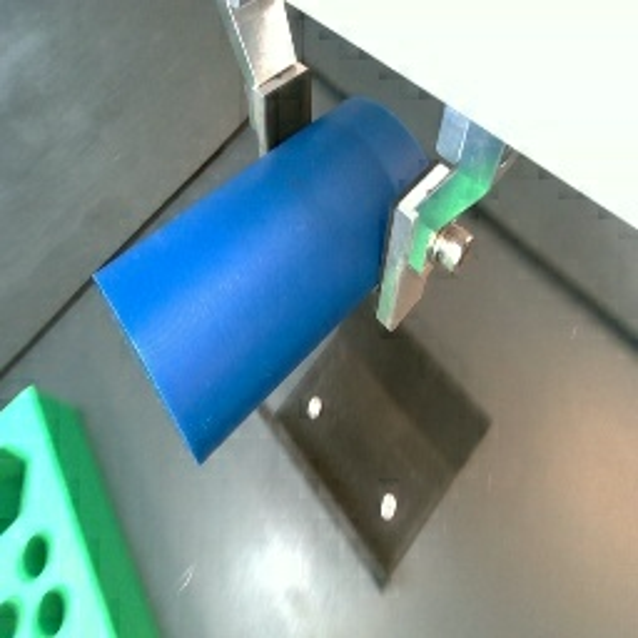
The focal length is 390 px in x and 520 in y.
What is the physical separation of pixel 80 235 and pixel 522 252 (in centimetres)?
39.9

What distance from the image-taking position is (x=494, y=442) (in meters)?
0.281

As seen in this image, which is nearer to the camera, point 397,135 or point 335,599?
point 397,135

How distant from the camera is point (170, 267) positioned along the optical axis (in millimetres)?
104

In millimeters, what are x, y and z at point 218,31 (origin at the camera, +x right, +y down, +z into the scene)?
(-93, -218, 386)

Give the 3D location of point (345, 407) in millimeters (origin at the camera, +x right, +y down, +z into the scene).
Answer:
(26, 49, 300)

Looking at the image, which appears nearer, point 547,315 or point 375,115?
point 375,115

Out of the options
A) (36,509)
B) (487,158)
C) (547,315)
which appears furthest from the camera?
(547,315)

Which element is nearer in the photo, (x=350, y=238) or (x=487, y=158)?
(x=487, y=158)

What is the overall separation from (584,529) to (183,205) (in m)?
0.393

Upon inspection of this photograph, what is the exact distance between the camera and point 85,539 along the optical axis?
259 millimetres

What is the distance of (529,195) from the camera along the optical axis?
12.20 inches

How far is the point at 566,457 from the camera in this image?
10.67 inches

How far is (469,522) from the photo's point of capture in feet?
0.878

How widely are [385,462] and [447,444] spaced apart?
0.148ft

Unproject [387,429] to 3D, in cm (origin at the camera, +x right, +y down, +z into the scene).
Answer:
(5.6, 6.0, 28.9)

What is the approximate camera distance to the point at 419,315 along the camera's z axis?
32.2cm

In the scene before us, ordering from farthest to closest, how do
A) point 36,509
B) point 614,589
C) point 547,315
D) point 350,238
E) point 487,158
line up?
point 547,315 → point 36,509 → point 614,589 → point 350,238 → point 487,158

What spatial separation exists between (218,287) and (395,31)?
6.2 cm

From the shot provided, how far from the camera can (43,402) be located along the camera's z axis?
30.2 centimetres

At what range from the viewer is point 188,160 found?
396 millimetres

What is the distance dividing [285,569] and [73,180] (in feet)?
1.044

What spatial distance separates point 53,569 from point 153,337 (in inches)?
9.20
